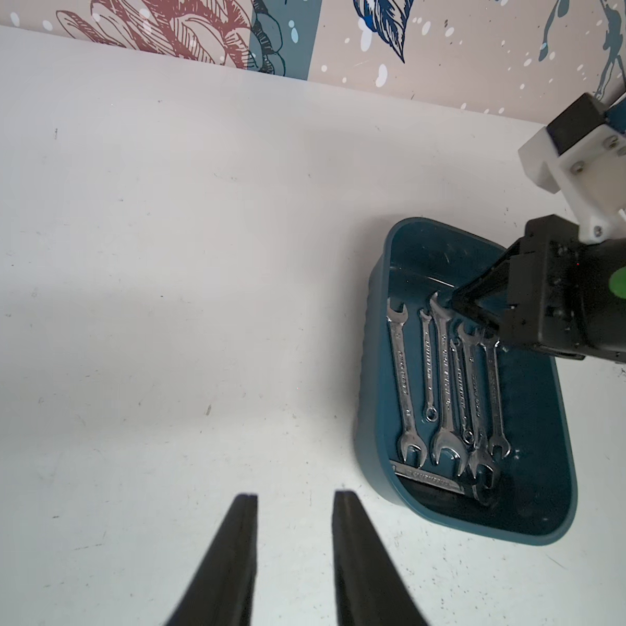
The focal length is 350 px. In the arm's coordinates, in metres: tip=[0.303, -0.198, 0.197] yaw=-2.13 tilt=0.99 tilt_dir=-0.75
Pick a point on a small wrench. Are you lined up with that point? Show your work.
Small wrench: pixel (409, 440)
Spot straight below the gripper: (228, 509)
Offset right in the picture ≈ 0.148 m
Offset up in the picture ≈ 0.048 m
Picture right, in the arm's axes = (cos(yaw), sin(yaw)) = (cos(-2.13), sin(-2.13)) = (-0.531, -0.848)
Picture up, in the arm's axes = (-sin(yaw), cos(yaw)) = (0.848, -0.531)
Move = offset right * picture right + offset up * picture up = 0.148 * (-0.531, -0.848) + 0.048 * (0.848, -0.531) = (-0.038, -0.151) m
Target = tip + move = (0.303, -0.198) + (-0.038, -0.151) = (0.265, -0.349) m
Length of the move = sqrt((-0.038)^2 + (-0.151)^2) = 0.156 m
Lined up (within 0.02 m)? 0.156 >= 0.02, so no
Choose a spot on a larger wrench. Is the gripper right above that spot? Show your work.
Larger wrench: pixel (447, 442)
Spot straight below the gripper: (228, 509)
Offset right in the picture ≈ 0.187 m
Offset up in the picture ≈ 0.048 m
Picture right, in the arm's axes = (cos(yaw), sin(yaw)) = (cos(-2.13), sin(-2.13)) = (-0.531, -0.848)
Picture up, in the arm's axes = (-sin(yaw), cos(yaw)) = (0.848, -0.531)
Move = offset right * picture right + offset up * picture up = 0.187 * (-0.531, -0.848) + 0.048 * (0.848, -0.531) = (-0.059, -0.184) m
Target = tip + move = (0.303, -0.198) + (-0.059, -0.184) = (0.244, -0.382) m
Length of the move = sqrt((-0.059)^2 + (-0.184)^2) = 0.193 m
Lined up (within 0.02 m)? 0.193 >= 0.02, so no
